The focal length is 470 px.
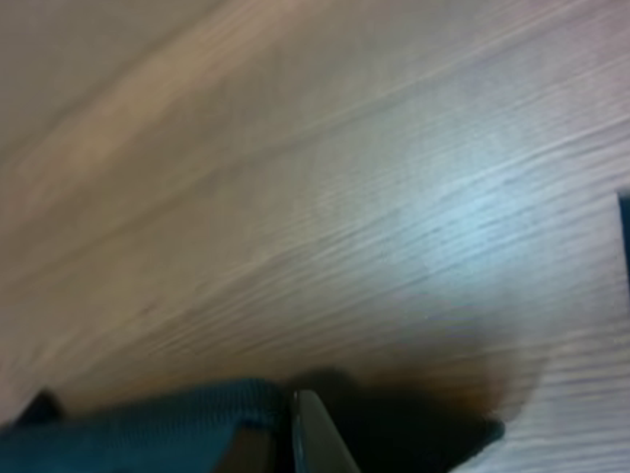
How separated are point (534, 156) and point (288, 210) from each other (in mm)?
196

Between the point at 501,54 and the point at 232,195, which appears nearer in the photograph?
the point at 501,54

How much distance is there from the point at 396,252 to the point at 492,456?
16.2cm

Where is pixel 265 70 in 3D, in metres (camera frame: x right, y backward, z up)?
(-0.046, -0.434, 0.153)

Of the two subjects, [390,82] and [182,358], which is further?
[182,358]

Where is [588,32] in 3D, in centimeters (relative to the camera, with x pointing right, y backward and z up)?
(18.5, -33.3, 13.9)

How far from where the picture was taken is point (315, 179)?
1.344ft

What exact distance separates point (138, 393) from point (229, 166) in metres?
0.254

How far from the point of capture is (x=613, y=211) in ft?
1.060

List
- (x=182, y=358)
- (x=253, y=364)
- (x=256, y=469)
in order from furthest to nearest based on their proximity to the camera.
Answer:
1. (x=182, y=358)
2. (x=253, y=364)
3. (x=256, y=469)

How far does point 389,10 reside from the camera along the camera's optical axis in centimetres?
39.0

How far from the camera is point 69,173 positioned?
53.5cm

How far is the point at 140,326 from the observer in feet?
1.578

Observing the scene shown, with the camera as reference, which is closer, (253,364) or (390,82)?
(390,82)

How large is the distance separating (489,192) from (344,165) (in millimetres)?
116

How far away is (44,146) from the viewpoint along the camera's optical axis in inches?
21.88

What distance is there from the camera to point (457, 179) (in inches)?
14.28

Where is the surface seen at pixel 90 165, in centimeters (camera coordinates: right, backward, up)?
(-25.5, -52.1, 8.1)

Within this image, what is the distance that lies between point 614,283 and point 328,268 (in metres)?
0.202

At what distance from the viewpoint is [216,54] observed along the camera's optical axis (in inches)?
18.03

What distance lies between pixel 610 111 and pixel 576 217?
0.073 metres

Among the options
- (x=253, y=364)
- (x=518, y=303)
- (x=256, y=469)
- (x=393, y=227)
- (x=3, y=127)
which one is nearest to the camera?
(x=256, y=469)

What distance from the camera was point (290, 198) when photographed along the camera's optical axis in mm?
419
